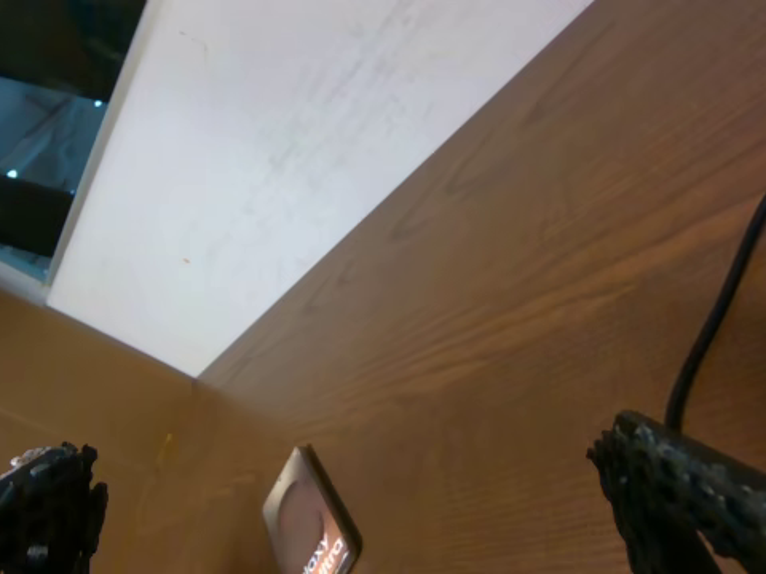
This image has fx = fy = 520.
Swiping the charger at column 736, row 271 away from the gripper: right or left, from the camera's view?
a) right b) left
a
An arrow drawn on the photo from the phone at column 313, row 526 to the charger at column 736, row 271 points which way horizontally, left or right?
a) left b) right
b
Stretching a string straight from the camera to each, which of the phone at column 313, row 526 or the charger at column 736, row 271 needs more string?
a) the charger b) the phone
b
